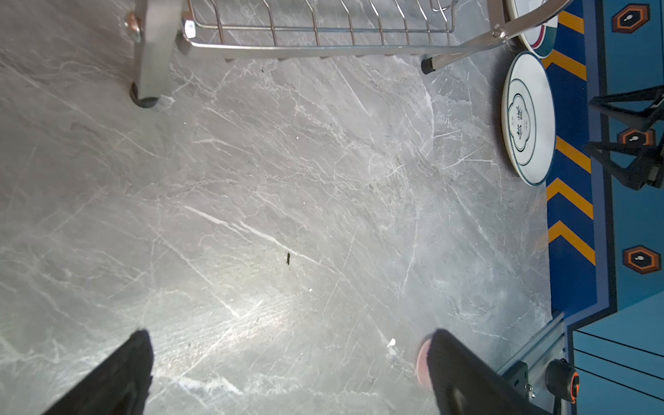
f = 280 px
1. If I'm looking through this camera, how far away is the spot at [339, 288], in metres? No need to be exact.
0.27 metres
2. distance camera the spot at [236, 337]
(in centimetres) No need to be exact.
21 centimetres
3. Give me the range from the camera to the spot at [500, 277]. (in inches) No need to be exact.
19 inches
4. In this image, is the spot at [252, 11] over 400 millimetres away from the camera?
no
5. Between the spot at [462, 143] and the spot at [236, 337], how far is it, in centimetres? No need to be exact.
36 centimetres
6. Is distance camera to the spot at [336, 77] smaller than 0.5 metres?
yes
